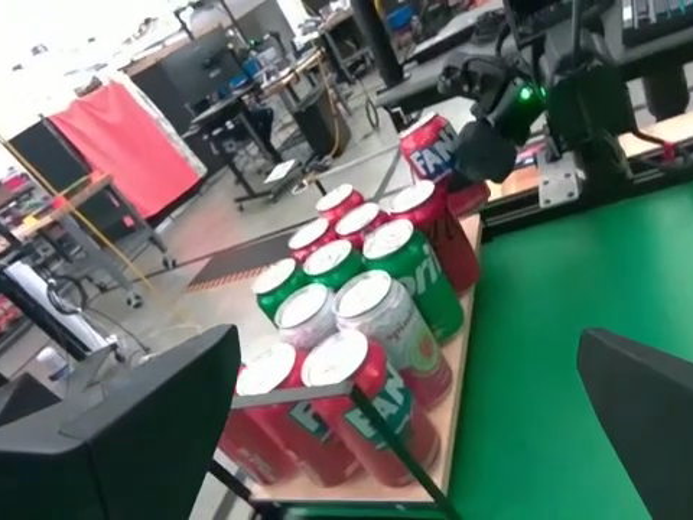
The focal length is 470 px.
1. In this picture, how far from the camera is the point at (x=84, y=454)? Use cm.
Maybe 5.8 cm.
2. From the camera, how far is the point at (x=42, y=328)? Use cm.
Looks like 313.4 cm.
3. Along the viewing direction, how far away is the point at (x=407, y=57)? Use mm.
About 1125 mm.
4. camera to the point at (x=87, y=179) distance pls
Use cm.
Depth: 408.4 cm.
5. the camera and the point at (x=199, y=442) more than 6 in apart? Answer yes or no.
no
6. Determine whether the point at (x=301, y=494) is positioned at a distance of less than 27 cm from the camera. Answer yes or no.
no
